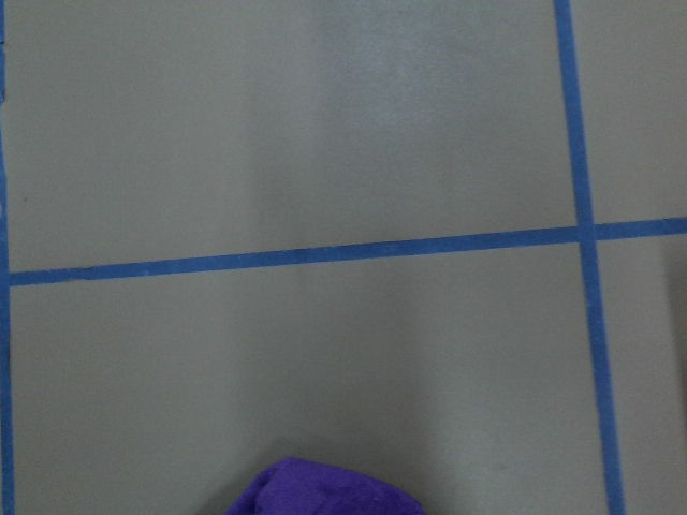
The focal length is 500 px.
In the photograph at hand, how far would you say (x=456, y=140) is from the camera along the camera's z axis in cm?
31.8

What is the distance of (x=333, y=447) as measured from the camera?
1.050 ft

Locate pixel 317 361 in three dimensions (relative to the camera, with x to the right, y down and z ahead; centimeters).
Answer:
(-1.8, 6.9, 32.4)

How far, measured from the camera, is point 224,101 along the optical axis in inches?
13.46

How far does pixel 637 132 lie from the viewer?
0.993ft

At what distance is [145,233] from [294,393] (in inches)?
5.94

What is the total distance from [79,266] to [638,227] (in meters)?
0.369

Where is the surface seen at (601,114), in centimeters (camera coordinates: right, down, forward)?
(15.9, -8.8, 30.6)

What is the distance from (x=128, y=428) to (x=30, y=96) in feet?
0.826

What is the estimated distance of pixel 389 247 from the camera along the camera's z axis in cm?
32.1

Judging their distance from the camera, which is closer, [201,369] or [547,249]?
[547,249]

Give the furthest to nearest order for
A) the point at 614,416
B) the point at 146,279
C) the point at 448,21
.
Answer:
the point at 146,279, the point at 448,21, the point at 614,416

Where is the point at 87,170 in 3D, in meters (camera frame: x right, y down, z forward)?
(-0.184, -0.061, 0.354)

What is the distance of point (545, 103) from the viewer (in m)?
0.311

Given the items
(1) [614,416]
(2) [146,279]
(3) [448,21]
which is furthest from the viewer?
(2) [146,279]

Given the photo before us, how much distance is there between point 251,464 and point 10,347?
196mm

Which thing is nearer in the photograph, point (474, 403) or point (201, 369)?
point (474, 403)

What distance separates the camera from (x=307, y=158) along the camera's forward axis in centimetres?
33.1

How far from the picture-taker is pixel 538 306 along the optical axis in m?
0.306

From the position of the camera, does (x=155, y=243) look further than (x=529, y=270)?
Yes

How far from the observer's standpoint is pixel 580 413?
299 millimetres

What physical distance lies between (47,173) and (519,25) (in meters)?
0.340

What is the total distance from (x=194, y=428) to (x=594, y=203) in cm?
29.5
